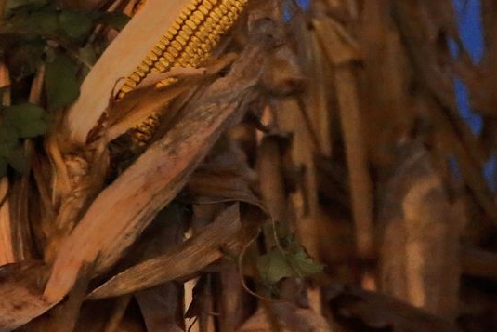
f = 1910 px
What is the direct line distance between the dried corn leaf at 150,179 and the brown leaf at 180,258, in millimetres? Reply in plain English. About 55 mm.
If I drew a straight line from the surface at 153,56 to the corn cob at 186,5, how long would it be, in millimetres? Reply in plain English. Somewhere around 34 mm.
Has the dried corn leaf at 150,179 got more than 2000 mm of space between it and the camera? no
